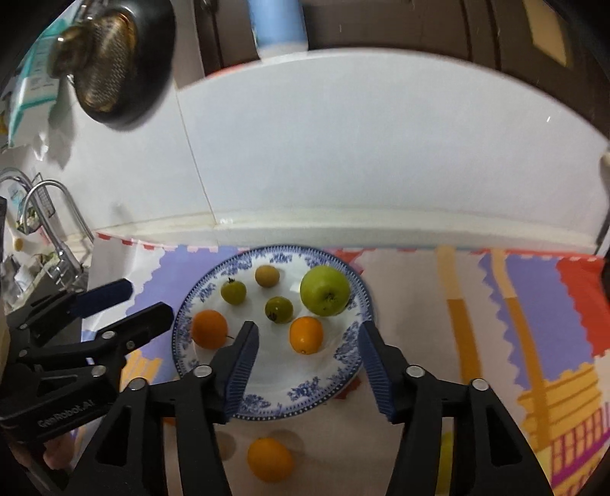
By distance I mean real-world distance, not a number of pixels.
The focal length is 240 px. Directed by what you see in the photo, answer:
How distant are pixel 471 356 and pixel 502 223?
7.48 inches

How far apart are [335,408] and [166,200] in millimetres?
363

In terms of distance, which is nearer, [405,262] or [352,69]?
[352,69]

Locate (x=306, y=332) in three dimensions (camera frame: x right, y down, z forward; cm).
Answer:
(-0.2, 6.0, 19.5)

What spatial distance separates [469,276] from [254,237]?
0.950ft

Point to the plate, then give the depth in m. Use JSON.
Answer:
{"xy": [345, 376], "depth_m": 0.175}

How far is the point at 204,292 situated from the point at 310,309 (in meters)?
0.138

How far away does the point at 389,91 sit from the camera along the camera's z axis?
17.6 cm

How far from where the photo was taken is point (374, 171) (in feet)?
0.790

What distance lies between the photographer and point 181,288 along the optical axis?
29.3 centimetres

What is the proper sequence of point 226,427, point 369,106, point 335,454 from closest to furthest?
1. point 335,454
2. point 226,427
3. point 369,106

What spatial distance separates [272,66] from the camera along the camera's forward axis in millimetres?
175

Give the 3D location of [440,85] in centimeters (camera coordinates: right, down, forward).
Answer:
(13.2, -17.6, 15.6)

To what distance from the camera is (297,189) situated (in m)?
0.274

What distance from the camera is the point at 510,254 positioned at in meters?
0.241

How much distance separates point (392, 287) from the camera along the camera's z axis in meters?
0.250

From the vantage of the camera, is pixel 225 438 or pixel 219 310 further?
pixel 219 310

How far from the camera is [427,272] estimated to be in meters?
0.255
